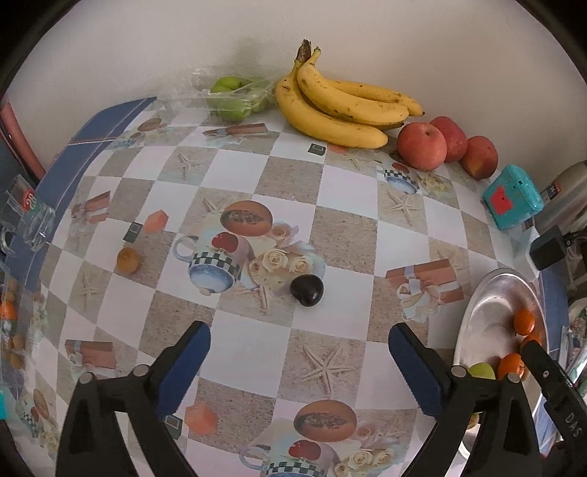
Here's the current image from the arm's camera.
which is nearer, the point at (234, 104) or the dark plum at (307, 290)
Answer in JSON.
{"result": "dark plum at (307, 290)"}
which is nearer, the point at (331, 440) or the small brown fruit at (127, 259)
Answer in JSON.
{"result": "point at (331, 440)"}
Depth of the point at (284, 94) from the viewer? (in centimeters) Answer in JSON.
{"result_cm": 24.8}
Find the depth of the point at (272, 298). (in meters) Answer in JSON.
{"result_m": 0.191}
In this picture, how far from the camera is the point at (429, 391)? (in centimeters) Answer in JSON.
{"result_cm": 6.3}
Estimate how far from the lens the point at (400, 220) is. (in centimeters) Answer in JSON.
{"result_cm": 23.1}
